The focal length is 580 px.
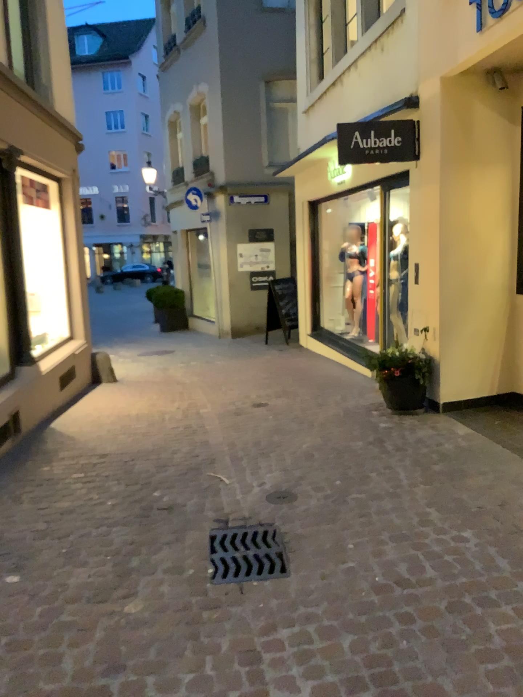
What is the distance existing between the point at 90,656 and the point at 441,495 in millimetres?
2118

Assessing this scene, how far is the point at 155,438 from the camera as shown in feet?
16.0

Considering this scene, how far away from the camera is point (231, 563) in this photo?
2.82 metres

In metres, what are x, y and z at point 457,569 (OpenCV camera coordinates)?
(0.87, 1.01, 2.58)

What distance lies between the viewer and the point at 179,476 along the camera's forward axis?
3.98 meters

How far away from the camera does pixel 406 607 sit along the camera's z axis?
2.33 metres

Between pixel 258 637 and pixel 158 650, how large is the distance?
38cm

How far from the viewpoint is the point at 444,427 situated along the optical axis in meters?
4.70

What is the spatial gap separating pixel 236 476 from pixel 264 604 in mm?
1549

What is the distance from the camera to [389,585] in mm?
2498

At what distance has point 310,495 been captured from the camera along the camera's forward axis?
11.7 feet

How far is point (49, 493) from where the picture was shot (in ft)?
12.2

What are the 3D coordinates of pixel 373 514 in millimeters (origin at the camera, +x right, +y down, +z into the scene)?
(623, 960, 3221)

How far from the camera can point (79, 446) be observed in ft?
15.4

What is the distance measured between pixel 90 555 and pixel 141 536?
30cm

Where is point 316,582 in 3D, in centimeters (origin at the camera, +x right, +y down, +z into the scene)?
(25, 107, 258)
